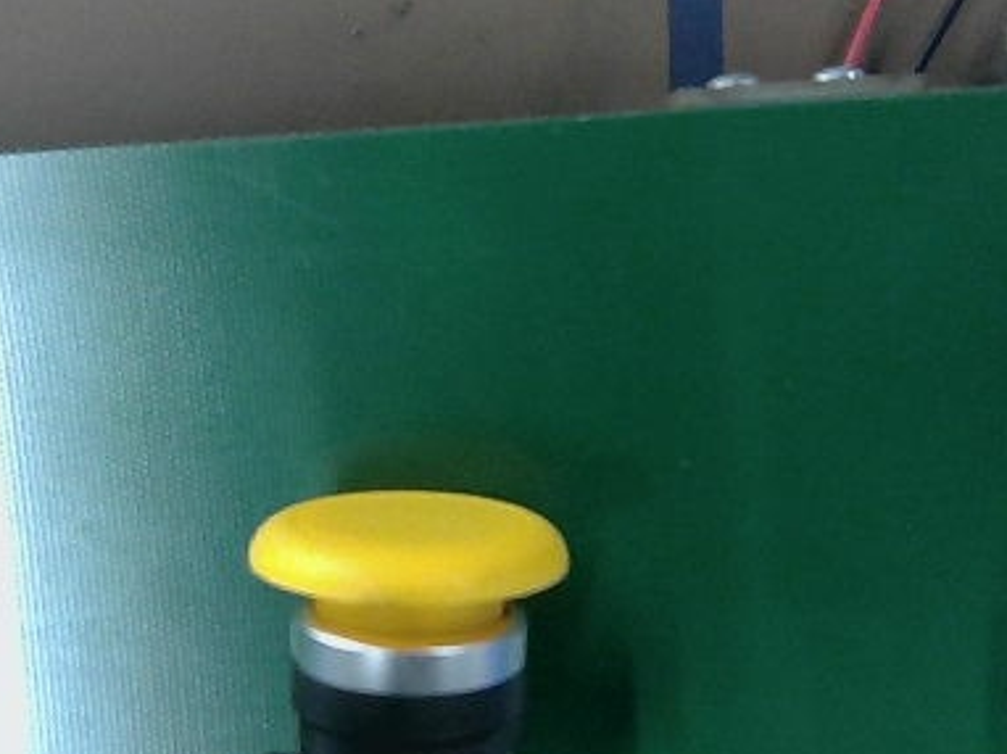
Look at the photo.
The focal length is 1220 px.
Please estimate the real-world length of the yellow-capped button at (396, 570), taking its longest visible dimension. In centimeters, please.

4.1 centimeters

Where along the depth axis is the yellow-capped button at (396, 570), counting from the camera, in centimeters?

15.1 centimeters

